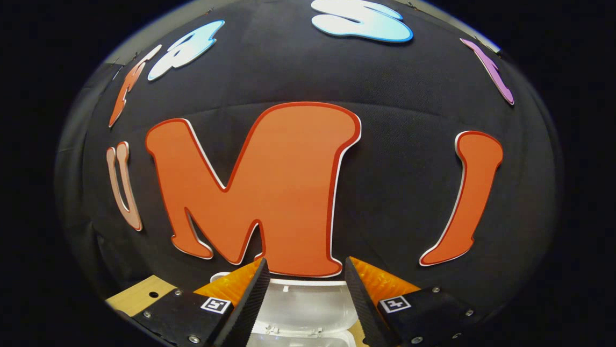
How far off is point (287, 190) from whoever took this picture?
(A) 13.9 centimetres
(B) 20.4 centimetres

(B)

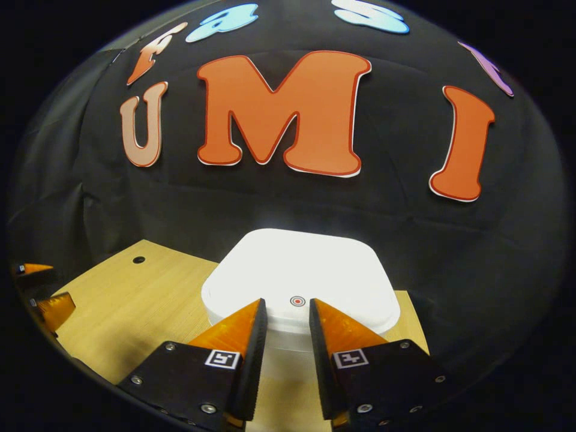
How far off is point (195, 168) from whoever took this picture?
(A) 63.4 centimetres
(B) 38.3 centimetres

(B)

